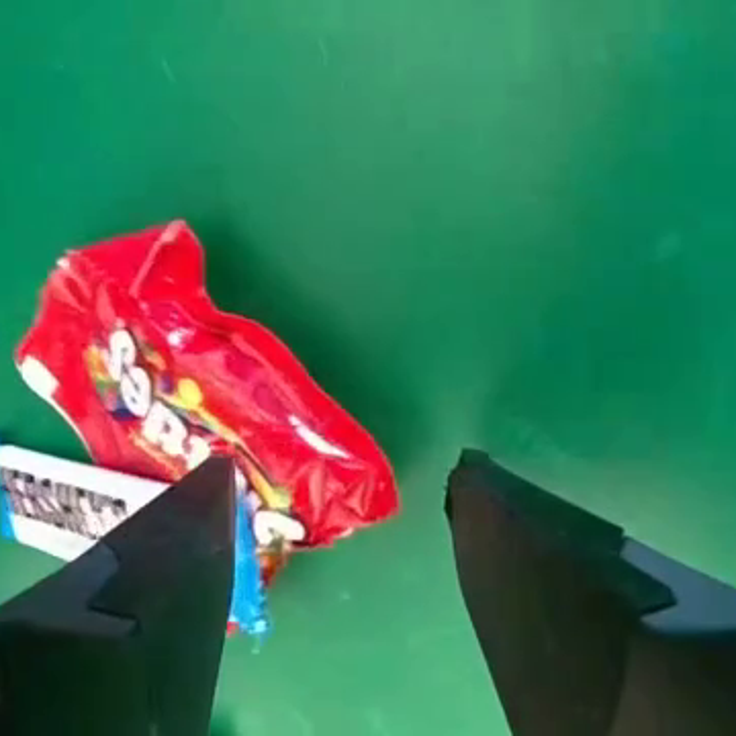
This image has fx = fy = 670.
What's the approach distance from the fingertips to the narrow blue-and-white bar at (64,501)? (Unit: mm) roughly 47mm
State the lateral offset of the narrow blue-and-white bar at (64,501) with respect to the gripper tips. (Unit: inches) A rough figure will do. left by 3in
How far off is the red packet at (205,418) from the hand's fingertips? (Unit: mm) roughly 30mm
